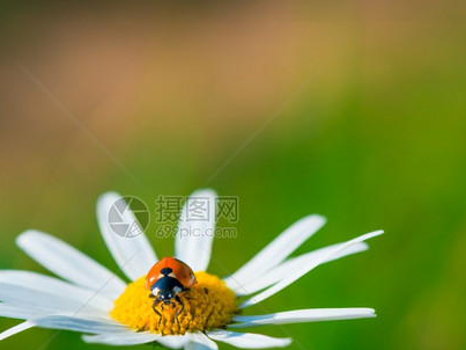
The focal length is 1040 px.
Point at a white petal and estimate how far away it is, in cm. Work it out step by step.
Position in the image: (302, 316)
Edge pixels: (228, 326), (375, 311)
Size in the image = √((375 − 228)² + (326 − 311)²) = 148 px
Real size ≈ 1.5 cm
Distance from the camera = focal length × real size ÷ size in the image = 1040 × 1.5 ÷ 148 = 10.5 cm
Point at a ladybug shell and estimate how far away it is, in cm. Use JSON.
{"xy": [175, 272], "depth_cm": 11.5}
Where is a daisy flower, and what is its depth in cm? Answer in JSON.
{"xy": [132, 298], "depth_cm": 12.3}
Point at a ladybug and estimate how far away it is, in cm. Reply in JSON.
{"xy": [169, 284], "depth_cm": 11.5}
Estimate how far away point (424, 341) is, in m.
0.147
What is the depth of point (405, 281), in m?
0.164
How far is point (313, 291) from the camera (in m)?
0.167
